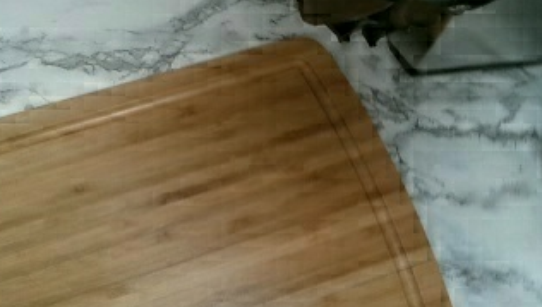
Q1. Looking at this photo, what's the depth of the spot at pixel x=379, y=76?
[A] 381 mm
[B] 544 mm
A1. A

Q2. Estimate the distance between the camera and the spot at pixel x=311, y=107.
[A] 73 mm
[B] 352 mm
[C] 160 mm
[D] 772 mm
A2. B

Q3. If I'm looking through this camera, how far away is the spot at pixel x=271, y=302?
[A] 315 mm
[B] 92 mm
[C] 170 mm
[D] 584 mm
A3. A

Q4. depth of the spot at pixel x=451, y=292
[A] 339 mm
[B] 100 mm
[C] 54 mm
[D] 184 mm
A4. A

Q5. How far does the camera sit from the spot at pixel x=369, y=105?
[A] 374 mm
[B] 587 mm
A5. A

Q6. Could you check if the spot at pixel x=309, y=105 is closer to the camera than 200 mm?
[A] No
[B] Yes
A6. A

